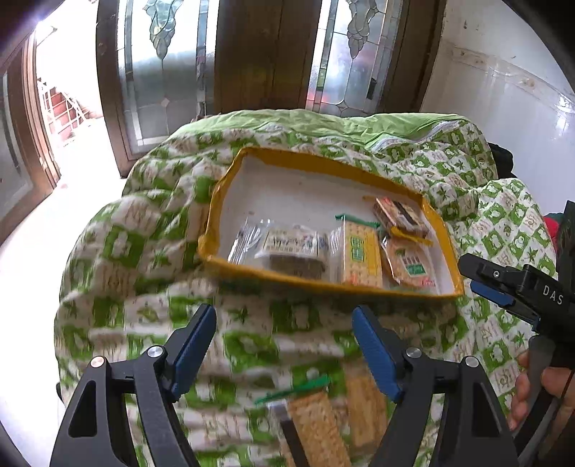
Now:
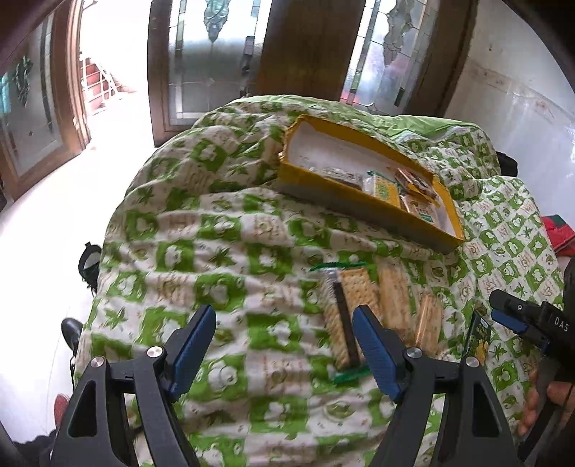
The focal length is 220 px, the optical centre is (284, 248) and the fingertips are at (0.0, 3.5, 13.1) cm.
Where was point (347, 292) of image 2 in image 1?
[300, 426]
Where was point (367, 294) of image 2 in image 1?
[327, 423]
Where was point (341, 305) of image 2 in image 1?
[293, 443]
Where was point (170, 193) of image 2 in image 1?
[93, 304]
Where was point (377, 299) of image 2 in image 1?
[341, 420]
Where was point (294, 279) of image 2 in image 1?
[238, 409]
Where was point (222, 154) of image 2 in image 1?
[139, 240]
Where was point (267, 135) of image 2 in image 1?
[191, 199]
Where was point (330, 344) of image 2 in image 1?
out of view
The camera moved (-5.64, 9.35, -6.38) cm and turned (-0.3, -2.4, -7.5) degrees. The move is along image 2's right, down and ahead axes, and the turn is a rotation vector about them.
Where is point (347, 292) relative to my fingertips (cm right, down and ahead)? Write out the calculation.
In image 1: (300, 426)
Lens distortion: too large to triangulate
Depth ~ 18.7 cm
Right of the camera ~ 5.6 cm
Down from the camera ~ 3.9 cm
From the fingertips = (right, down, depth) - fingertips = (5.6, 3.9, 18.7) - (0.0, 3.5, 13.1) = (5.6, 0.4, 5.6) cm
Between the fingers? no
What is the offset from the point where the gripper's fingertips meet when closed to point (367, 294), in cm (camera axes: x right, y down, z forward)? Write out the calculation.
In image 1: (327, 423)
Lens distortion: too large to triangulate
Depth ~ 19.0 cm
Right of the camera ~ 7.7 cm
Down from the camera ~ 4.3 cm
From the fingertips = (right, down, depth) - fingertips = (7.7, 4.3, 19.0) - (0.0, 3.5, 13.1) = (7.7, 0.8, 5.9) cm
Between the fingers? no
